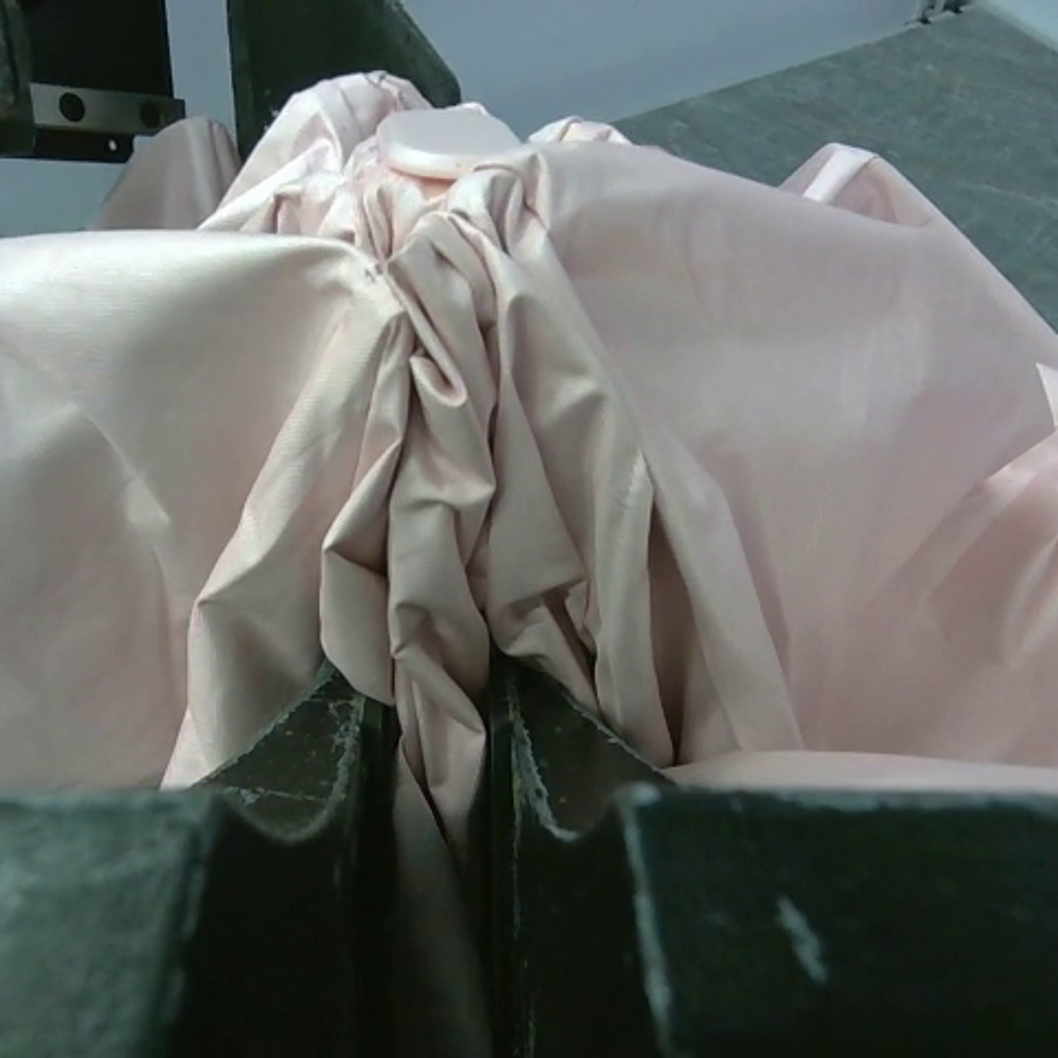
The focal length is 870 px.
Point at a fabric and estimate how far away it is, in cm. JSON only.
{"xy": [724, 446], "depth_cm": 13.5}
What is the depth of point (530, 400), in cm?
10.9
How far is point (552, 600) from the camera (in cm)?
11.2
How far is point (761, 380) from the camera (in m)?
0.14
